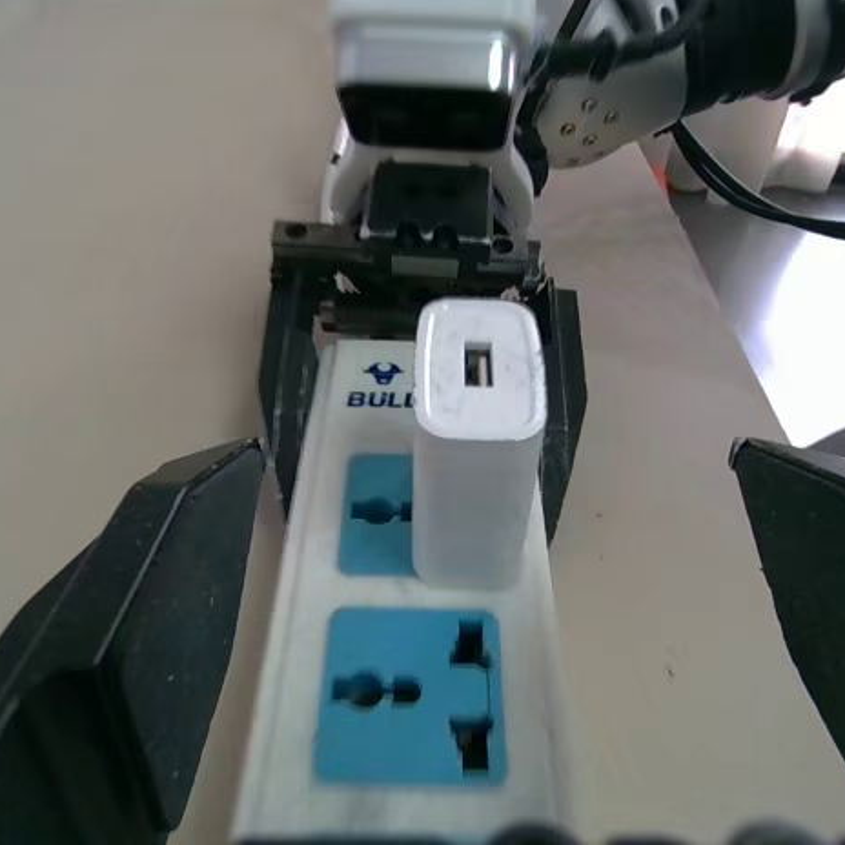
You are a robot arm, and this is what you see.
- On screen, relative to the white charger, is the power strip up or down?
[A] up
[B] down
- [B]
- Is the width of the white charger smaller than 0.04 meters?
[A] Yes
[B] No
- [A]
